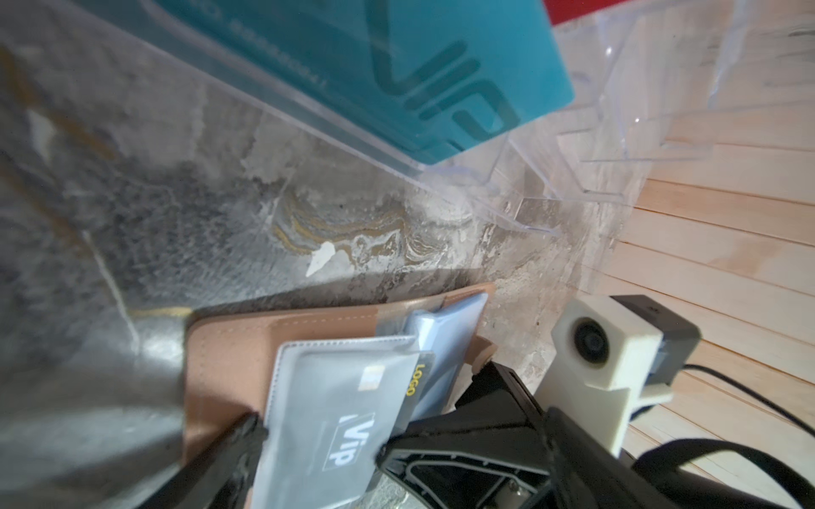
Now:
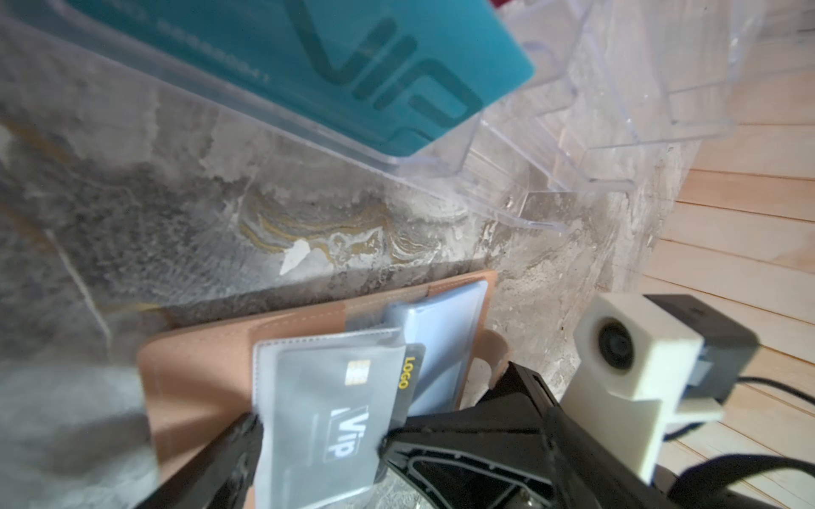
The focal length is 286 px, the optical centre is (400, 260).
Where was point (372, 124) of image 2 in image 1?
[411, 133]
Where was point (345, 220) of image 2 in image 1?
[368, 223]
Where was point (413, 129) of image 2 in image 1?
[449, 140]
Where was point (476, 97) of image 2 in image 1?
[516, 116]
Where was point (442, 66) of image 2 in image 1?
[494, 87]
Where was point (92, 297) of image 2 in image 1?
[124, 303]
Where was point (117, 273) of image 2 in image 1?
[151, 277]
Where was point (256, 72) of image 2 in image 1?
[316, 78]
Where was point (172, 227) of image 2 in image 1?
[209, 229]
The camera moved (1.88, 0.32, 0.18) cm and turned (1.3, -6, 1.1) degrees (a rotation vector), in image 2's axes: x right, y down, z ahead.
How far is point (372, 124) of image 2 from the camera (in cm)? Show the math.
In image 1: (411, 133)
Lens distortion: small, but non-square pixels can throw off triangulation
Estimated depth ≈ 8.0 cm
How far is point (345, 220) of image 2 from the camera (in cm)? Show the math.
In image 1: (368, 223)
Lens distortion: small
Corrected for the turn = (368, 223) rotated by (-1.3, 6, -1.1) degrees = (397, 230)
Parallax in x = 397 - 345 = 52 px
Pixels from centre = 397 - 400 = -3 px
Depth = (focal length · move right - pixels from centre · move ahead) / parallax = (286 · 1.88 - (-3) · 0.18) / 52 = (537.68 - (-0.54)) / 52 = 538.22 / 52 = 10.4 cm
